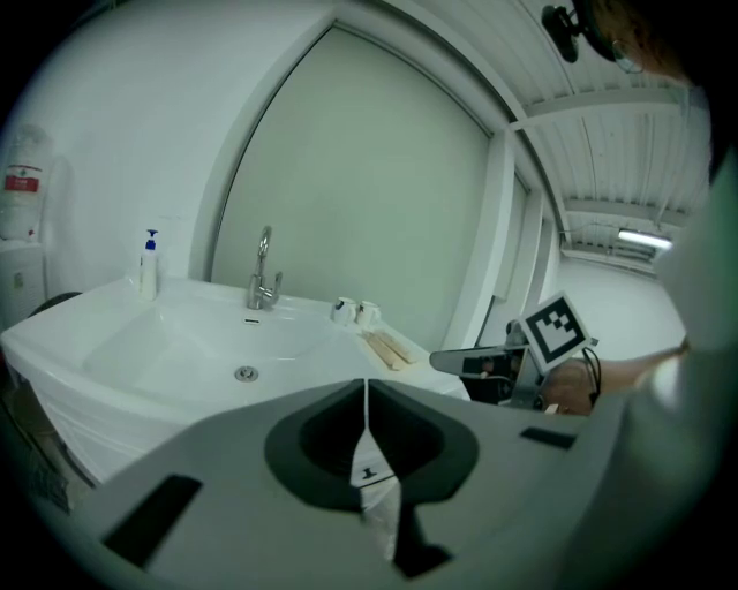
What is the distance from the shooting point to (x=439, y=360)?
0.213 m

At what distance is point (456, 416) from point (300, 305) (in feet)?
2.052

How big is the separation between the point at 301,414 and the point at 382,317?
0.936 meters

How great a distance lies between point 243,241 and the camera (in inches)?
23.48

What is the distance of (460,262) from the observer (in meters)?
1.182

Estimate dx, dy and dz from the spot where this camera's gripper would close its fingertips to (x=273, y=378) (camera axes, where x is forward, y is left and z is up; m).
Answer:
(0.315, 0.273, -0.179)

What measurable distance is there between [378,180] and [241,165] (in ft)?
2.050

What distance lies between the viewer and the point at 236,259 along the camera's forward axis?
23.63 inches

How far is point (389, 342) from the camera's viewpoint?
21.96 inches

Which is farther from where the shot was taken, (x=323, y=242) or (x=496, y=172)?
(x=496, y=172)

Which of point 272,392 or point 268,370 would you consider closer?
point 272,392

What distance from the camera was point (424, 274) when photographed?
1.054 meters

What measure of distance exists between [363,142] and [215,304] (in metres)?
0.936

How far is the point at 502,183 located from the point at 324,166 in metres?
1.331

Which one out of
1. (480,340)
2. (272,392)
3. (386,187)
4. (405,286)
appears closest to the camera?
(272,392)

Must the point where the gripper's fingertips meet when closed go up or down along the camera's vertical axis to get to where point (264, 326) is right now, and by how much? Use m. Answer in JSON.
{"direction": "down", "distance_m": 0.041}

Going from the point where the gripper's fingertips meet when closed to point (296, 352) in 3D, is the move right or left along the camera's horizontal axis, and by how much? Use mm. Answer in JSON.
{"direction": "left", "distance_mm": 241}

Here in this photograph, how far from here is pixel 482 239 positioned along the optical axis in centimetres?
115.6

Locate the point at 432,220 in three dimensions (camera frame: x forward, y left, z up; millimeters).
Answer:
(982, -394, 461)

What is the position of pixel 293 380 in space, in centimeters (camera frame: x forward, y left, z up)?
(44.1, 21.3, -24.2)

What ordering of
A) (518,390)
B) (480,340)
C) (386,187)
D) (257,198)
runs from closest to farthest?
(518,390)
(257,198)
(386,187)
(480,340)

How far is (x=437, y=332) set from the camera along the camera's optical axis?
1258 millimetres

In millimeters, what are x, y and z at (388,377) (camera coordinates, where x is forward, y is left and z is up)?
(376, -44, -188)

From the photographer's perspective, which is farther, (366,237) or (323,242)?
(366,237)

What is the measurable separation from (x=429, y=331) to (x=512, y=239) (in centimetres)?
146.0

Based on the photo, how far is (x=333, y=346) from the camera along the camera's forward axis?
1.871ft

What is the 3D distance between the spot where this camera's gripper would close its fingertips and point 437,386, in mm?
337
